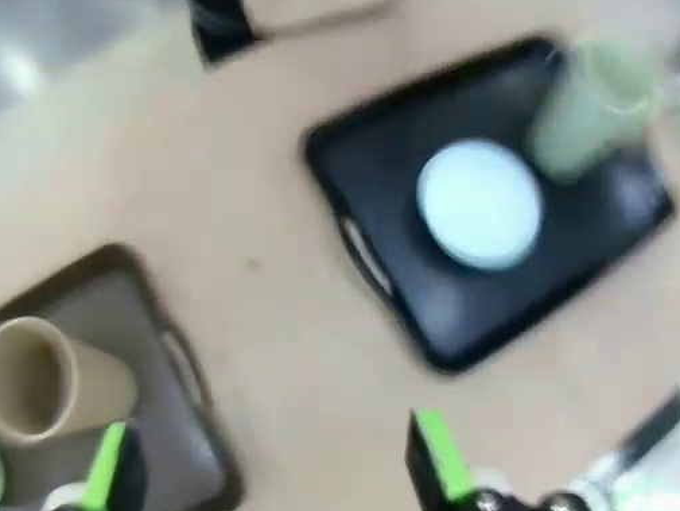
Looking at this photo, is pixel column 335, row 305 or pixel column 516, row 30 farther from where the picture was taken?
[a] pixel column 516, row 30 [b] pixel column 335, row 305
[a] pixel column 516, row 30
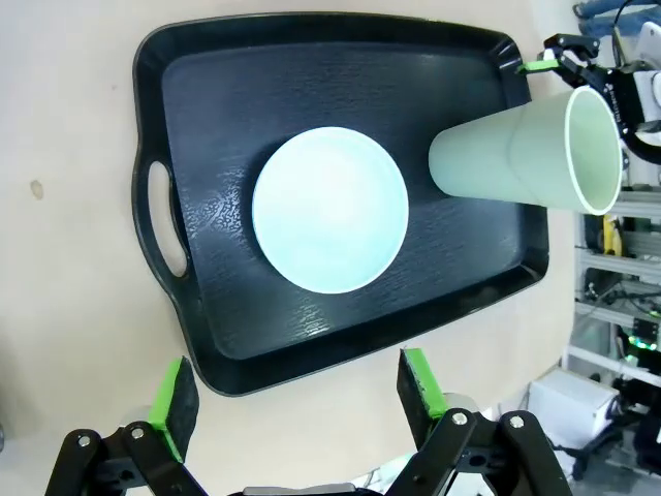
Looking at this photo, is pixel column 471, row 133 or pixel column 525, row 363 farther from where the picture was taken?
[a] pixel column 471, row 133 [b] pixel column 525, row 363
[b] pixel column 525, row 363
